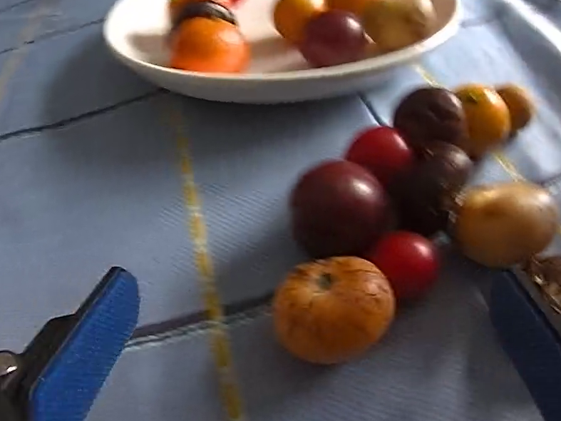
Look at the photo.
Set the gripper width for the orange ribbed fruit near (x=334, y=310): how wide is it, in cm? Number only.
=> 4.0
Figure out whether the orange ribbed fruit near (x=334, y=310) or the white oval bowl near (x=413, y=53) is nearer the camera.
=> orange ribbed fruit
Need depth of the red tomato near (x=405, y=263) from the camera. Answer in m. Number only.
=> 0.150
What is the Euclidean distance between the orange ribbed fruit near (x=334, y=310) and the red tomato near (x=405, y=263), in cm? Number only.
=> 3.5
